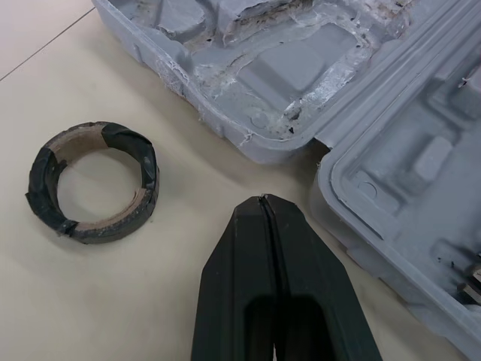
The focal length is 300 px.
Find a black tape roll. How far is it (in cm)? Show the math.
Pixel: (144, 168)
Endpoints: (36, 156), (155, 206)
Apparent span = √((155 − 36)² + (206 − 156)²) = 129 px
Actual span ≈ 4.6 cm
Distance from the camera = focal length × actual span / apparent span = 300 × 4.6 / 129 = 10.7 cm
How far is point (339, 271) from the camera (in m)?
0.064
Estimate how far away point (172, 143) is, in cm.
12.1
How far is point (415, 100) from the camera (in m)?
0.129
